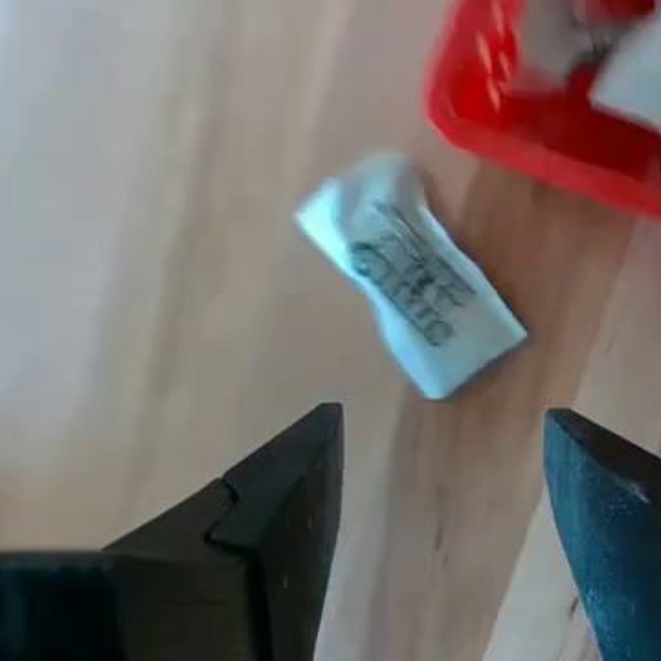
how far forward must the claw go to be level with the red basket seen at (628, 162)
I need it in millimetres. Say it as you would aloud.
Fifty-seven millimetres
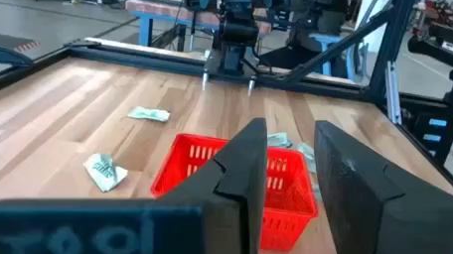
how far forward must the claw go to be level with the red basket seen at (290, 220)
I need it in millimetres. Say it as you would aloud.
One hundred thirty-seven millimetres
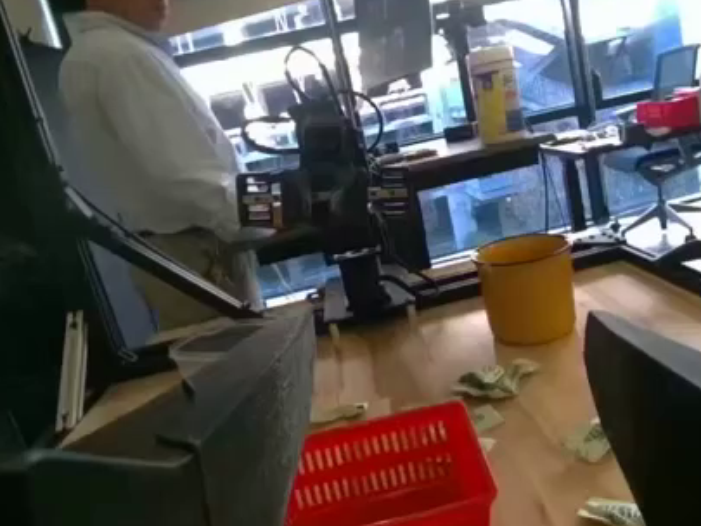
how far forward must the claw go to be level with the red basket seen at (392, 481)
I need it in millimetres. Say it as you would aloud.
Two hundred twenty-four millimetres
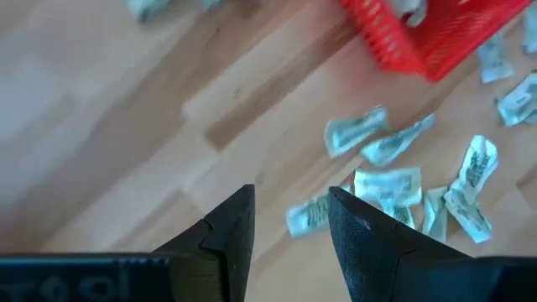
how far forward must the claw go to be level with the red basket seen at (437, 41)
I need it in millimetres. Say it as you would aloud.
One hundred thirty-seven millimetres
